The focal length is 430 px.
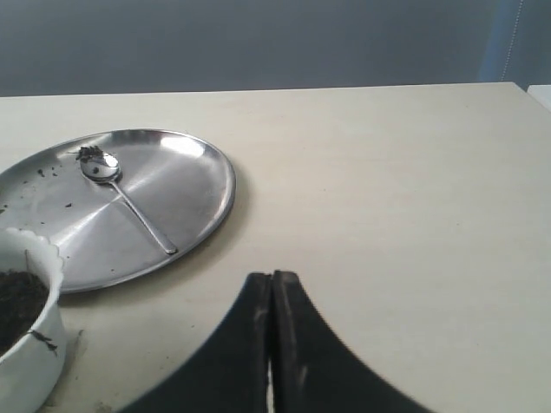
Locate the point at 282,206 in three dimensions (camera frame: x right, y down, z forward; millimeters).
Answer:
(7, 0, 428)

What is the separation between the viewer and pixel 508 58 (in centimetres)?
90.0

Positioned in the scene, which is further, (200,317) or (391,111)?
(391,111)

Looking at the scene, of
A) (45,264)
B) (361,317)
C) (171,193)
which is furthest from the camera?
(171,193)

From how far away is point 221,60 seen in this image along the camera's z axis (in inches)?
36.98

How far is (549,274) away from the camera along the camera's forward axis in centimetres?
34.7

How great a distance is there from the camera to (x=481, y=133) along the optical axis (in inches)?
20.54

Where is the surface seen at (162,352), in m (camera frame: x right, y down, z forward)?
(-0.079, 0.102, 0.306)

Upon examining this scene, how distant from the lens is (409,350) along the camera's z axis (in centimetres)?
30.0

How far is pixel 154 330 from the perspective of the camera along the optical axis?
0.321m

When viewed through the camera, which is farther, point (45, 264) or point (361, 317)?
point (361, 317)

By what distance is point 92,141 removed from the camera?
19.91 inches

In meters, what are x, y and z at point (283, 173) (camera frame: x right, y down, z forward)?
(0.009, -0.036, 0.472)

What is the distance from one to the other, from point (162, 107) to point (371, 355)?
459 mm

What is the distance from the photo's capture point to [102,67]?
0.931m

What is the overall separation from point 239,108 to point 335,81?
1.461 ft

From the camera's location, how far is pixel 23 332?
0.253m

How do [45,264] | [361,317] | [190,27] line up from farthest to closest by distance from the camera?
[190,27]
[361,317]
[45,264]

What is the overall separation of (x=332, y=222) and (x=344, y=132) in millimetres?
174

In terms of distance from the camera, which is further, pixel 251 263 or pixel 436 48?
pixel 436 48

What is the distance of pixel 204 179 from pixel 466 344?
28.6cm

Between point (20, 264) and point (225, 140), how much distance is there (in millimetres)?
293

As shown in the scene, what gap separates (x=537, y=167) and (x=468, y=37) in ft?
1.881
